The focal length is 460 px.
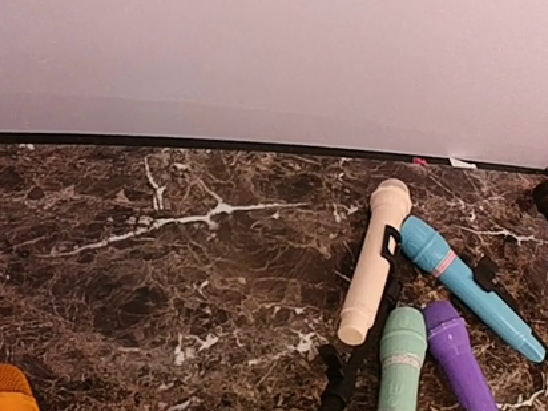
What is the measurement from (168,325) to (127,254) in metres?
0.08

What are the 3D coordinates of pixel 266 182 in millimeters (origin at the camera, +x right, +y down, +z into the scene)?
(-8, -25, 516)

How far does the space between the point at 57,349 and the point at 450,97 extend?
58.3 centimetres

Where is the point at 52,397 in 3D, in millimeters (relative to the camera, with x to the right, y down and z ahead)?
(-163, 142, 291)

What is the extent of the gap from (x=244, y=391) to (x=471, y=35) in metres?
0.50

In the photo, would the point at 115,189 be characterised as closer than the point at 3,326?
No

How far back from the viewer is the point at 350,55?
0.51 metres

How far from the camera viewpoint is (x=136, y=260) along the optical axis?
393 millimetres

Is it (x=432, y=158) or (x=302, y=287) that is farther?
(x=432, y=158)

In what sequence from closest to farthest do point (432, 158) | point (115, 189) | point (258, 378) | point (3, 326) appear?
point (3, 326)
point (258, 378)
point (115, 189)
point (432, 158)

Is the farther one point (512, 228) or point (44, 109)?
point (512, 228)

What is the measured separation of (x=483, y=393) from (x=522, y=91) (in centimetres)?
49.4

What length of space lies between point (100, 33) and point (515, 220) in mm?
654

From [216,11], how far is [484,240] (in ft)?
1.54

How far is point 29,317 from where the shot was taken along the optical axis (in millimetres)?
321

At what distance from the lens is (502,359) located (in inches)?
18.68

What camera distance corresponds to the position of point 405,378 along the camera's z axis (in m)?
0.36

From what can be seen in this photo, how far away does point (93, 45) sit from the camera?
401mm

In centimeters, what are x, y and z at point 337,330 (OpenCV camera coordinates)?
(6.1, 11.9, 42.4)

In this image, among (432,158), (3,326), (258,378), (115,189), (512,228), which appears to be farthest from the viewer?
(432,158)

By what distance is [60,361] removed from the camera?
1.018 ft

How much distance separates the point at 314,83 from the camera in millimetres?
527

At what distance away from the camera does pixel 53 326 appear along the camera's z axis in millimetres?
325
